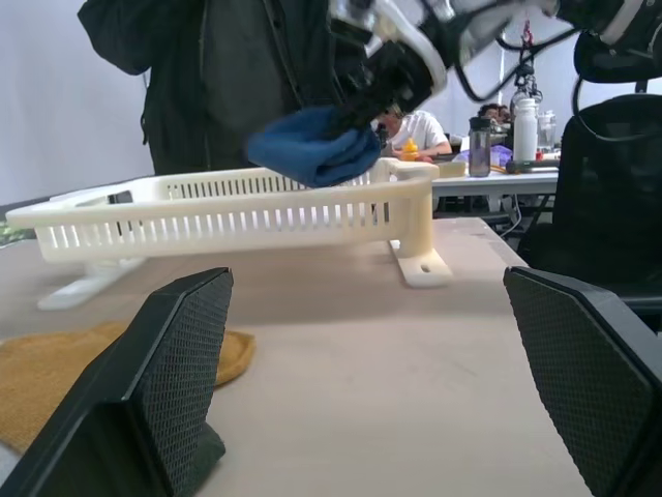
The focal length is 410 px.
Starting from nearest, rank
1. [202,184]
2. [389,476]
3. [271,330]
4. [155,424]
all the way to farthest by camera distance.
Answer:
[155,424] < [389,476] < [271,330] < [202,184]

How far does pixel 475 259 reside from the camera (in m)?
0.40

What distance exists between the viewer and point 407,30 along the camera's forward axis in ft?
0.98

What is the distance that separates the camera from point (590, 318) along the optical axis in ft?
0.23

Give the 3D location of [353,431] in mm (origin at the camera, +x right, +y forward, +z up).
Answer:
(11, 191, -86)

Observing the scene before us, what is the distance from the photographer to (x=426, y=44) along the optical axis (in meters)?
0.30

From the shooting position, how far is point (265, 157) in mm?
333

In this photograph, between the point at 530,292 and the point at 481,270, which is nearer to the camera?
the point at 530,292

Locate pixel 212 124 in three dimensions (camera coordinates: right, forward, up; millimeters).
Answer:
(-247, 858, 264)

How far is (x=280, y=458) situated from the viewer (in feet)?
0.59

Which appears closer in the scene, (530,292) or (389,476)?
(530,292)

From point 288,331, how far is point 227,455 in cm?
12.1

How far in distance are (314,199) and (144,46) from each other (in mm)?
720

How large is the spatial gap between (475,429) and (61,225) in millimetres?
321

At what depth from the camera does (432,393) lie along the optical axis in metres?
0.21

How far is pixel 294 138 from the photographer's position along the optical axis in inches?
13.13

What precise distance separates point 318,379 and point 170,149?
2.520 feet

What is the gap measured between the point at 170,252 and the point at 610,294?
31.6cm

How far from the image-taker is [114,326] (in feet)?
1.01

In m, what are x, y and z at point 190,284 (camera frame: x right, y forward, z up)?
(-0.029, 0.084, -0.007)

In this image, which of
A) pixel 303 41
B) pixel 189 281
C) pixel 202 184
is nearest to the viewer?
pixel 189 281

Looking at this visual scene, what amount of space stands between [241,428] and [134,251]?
0.636ft
